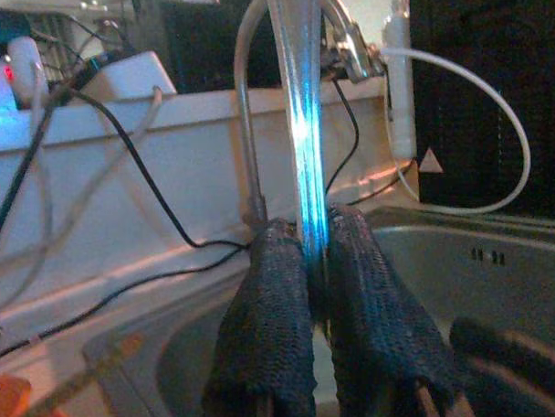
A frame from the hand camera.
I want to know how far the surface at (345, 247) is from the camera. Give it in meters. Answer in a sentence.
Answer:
Relative to the camera, the surface at (345, 247) sits at a depth of 0.080 m.
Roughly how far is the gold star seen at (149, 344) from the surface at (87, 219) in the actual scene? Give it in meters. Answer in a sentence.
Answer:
There isn't a gold star in this view.
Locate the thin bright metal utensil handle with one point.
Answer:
(302, 126)
